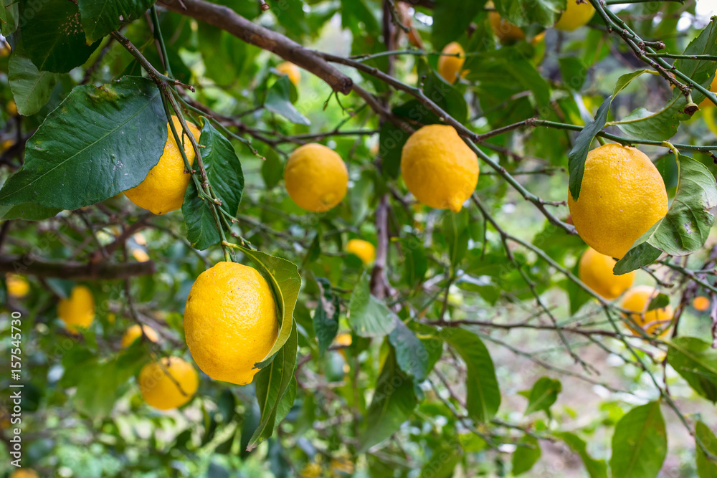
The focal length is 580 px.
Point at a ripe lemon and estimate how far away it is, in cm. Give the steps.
Pixel: (230, 321)
Edges: (229, 381), (231, 262)
Size in the image = sqrt((231 - 229)^2 + (381 - 262)^2) = 119 px
Physical size ≈ 8.1 cm
Depth = focal length * physical size / size in the image = 580 * 8.1 / 119 = 39.5 cm
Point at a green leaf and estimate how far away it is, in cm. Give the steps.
Pixel: (221, 185)
Edges: (201, 249), (222, 135)
Size in the image = sqrt((222 - 201)^2 + (249 - 135)^2) = 116 px
Physical size ≈ 8.8 cm
Depth = focal length * physical size / size in the image = 580 * 8.8 / 116 = 44.0 cm
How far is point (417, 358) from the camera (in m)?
0.584
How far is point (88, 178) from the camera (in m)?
0.388
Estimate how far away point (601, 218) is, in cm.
43.2
